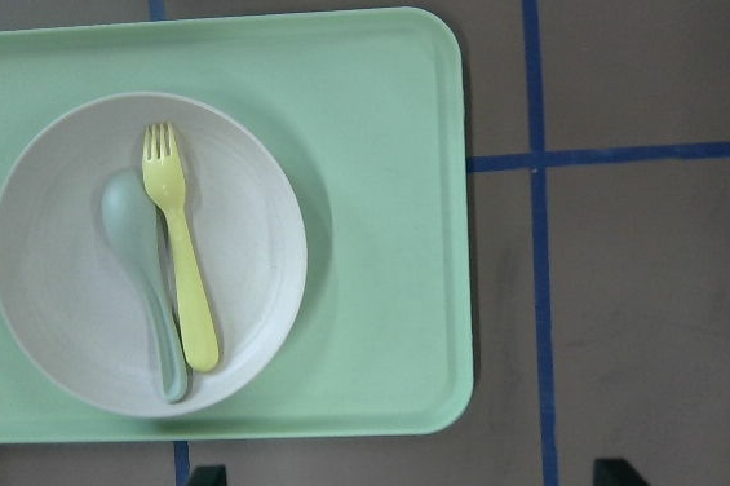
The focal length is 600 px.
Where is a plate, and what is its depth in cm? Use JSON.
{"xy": [70, 303], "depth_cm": 40.3}
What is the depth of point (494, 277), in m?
0.39
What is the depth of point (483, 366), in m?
0.39
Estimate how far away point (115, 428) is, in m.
0.40
